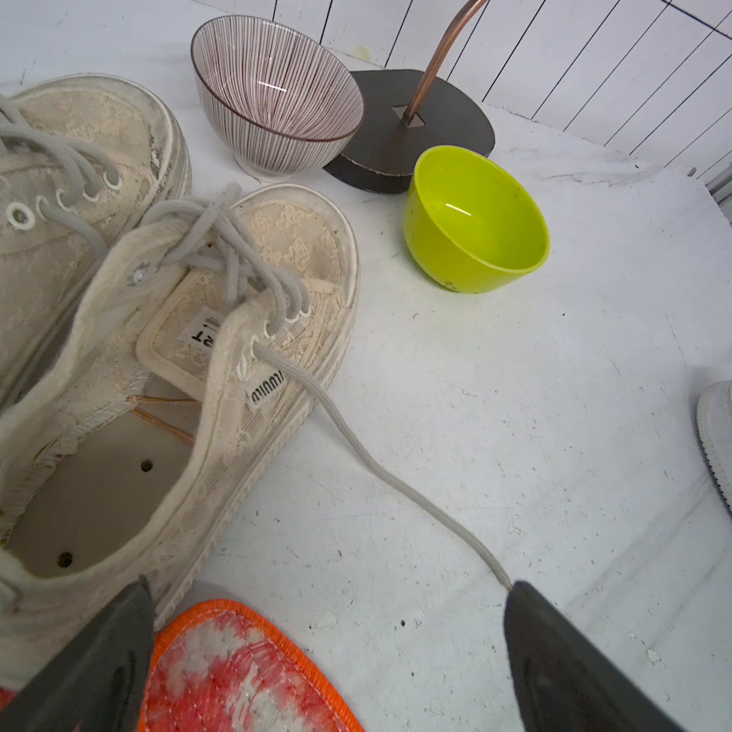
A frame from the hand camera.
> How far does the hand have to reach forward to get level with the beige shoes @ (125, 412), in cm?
8.1
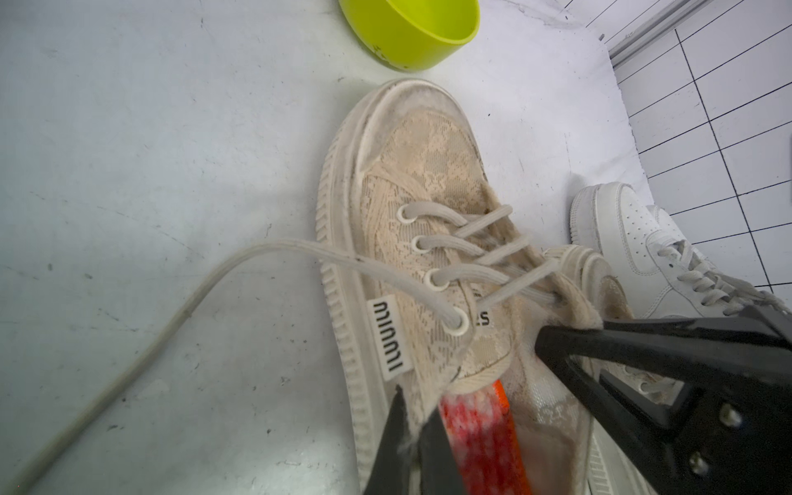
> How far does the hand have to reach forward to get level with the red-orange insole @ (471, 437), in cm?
0.5
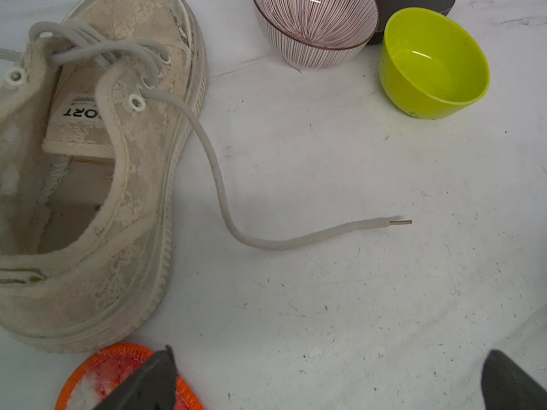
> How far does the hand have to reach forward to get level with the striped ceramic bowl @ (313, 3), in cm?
29.5
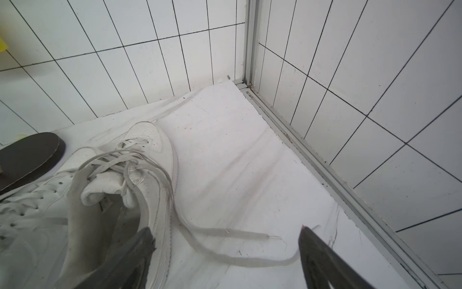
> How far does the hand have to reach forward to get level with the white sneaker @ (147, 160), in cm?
13.0
